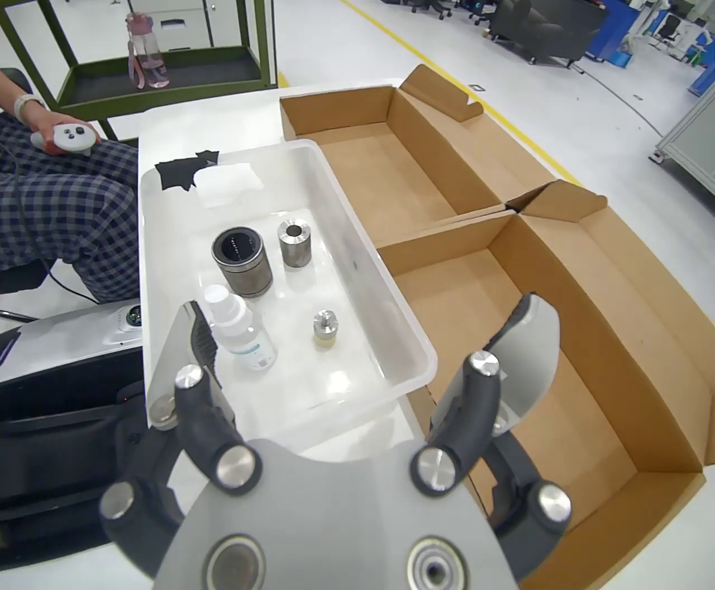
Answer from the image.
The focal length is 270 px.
**Question:** Assuming they are the same real size, which would fill less of this camera's frame, the small white bottle @ column 237, row 328 or the smaller metal cylinder @ column 294, row 232?
**Answer:** the smaller metal cylinder

**Question:** Cropping in from just one edge, from which edge, top or bottom, would the small white bottle @ column 237, row 328 survive longer than the smaller metal cylinder @ column 294, row 232?
**Answer:** top

